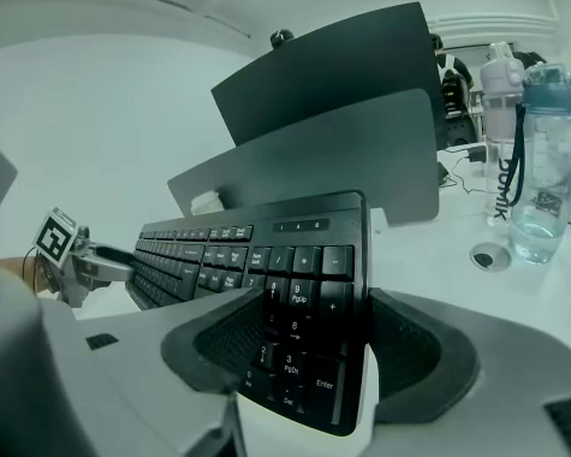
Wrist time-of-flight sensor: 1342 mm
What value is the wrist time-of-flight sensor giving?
The wrist time-of-flight sensor reads 1342 mm.

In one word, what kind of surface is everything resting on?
Table

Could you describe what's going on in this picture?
A gripper's dark-padded fingers are in front of a black keyboard on a white table. Dark panels stand behind the keyboard, and two drink bottles are on the right. On the left, another device carries a black-and-white square marker.

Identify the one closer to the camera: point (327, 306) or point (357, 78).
point (327, 306)

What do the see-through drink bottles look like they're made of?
Clear plastic

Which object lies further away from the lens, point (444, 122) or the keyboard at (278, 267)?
point (444, 122)

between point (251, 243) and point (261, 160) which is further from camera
point (261, 160)

